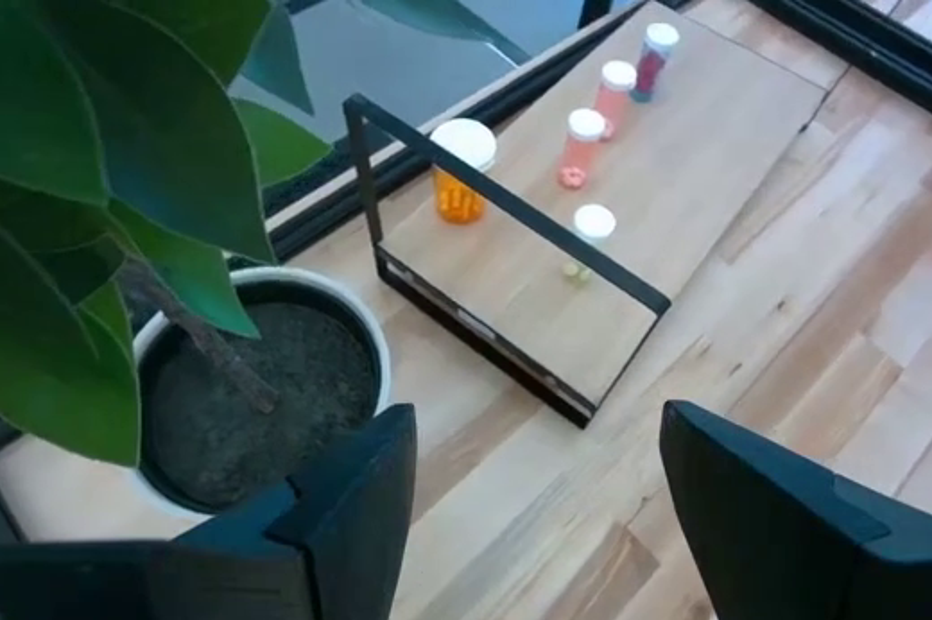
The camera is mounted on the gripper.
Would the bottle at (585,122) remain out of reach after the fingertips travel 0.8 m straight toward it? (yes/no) no
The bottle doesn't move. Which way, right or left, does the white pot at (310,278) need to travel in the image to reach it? right
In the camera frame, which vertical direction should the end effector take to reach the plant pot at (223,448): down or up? down
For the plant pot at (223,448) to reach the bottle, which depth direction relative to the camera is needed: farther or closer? farther
